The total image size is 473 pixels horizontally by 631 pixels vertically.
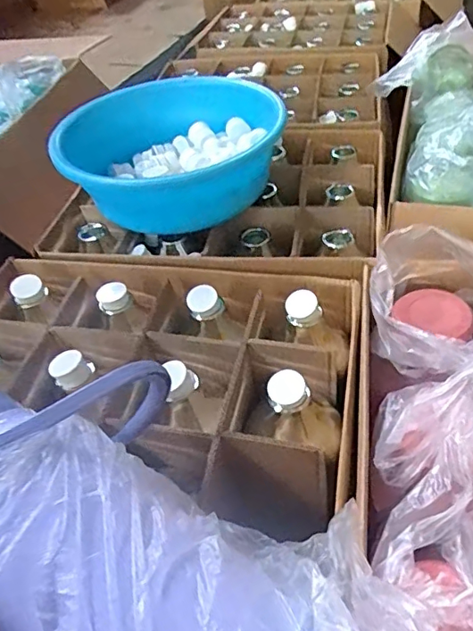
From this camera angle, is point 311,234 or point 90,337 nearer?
point 90,337

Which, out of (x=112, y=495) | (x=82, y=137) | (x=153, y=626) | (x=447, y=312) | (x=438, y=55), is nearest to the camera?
(x=153, y=626)

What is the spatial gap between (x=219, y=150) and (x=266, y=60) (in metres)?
0.76

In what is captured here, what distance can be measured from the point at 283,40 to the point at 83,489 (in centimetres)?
150.6

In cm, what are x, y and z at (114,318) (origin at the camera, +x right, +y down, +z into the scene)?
(-17.7, 0.6, 77.7)

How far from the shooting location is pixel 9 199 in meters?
1.17

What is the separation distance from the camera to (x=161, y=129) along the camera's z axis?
1062 mm

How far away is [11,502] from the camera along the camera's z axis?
36.3cm

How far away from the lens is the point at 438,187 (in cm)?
76.6

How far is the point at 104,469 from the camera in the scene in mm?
400

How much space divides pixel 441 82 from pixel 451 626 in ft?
3.47

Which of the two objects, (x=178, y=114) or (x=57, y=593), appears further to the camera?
(x=178, y=114)

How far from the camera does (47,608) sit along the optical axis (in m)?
0.34

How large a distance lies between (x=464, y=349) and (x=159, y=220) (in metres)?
0.53

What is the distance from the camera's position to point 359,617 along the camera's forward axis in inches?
13.98

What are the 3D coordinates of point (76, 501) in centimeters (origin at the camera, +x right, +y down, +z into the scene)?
(-11.3, 13.3, 37.1)

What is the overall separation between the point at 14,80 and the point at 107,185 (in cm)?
57.4

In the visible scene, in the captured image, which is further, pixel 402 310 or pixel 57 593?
pixel 402 310

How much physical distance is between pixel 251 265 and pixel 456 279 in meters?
0.31

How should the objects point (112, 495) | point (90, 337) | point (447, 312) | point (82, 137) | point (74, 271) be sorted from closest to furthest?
point (112, 495) → point (447, 312) → point (90, 337) → point (74, 271) → point (82, 137)

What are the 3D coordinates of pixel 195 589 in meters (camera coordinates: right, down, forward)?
(-0.028, 0.191, 0.351)

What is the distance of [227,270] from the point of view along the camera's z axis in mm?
809

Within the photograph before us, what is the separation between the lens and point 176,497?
1.386 feet
